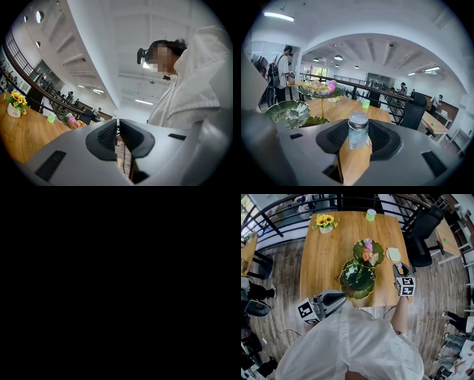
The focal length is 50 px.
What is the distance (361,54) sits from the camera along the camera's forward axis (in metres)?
4.665

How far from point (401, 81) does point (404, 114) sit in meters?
6.548

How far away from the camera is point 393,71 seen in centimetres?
542.1

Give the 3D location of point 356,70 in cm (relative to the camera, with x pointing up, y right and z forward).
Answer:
(289.8, -22.0, 662.8)

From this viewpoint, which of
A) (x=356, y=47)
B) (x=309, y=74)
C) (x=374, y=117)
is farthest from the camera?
(x=356, y=47)

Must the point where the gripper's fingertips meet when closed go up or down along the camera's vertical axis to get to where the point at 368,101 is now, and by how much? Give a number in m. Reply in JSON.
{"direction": "down", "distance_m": 0.059}

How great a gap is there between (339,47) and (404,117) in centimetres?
577.3

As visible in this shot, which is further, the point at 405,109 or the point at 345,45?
the point at 345,45

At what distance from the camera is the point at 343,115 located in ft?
1.676

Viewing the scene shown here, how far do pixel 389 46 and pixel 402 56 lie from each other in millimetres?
1379

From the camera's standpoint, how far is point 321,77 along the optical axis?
4.885ft

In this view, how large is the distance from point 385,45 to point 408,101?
3918mm

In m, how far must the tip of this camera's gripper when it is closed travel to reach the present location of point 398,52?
4.682

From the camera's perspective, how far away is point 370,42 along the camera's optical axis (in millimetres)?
2899

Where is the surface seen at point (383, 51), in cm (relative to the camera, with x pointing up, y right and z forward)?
(324.4, 198.1, 351.0)

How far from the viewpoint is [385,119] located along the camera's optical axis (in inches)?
21.98

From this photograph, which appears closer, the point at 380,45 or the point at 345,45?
the point at 380,45

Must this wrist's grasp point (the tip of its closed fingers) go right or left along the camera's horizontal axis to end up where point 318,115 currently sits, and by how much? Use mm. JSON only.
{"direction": "left", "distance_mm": 342}

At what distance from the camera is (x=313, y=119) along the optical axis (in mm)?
278

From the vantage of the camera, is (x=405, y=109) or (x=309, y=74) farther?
(x=309, y=74)

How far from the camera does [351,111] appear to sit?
1.996ft

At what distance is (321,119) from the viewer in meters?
0.298

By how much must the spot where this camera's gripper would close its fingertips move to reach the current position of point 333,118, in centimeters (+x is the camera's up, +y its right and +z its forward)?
(-17.4, -20.9, 33.4)

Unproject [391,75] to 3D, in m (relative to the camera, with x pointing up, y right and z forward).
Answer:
(1.981, 3.874, 5.630)

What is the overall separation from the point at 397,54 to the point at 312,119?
16.908 feet

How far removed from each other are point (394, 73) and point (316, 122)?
7.239 meters

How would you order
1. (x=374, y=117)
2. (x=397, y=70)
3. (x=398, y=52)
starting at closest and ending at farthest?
(x=374, y=117)
(x=398, y=52)
(x=397, y=70)
